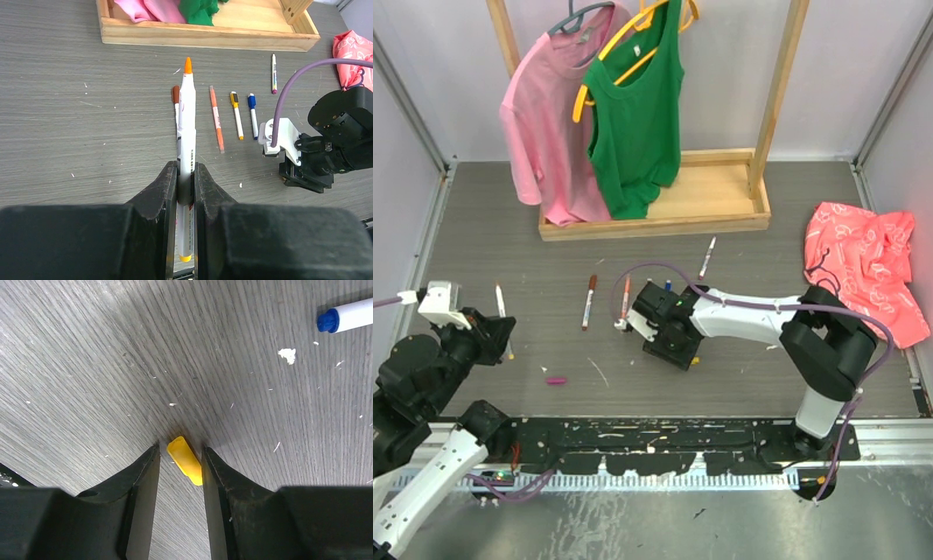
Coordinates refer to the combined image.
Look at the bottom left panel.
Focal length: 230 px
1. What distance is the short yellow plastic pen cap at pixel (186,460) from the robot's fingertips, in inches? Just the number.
0.3
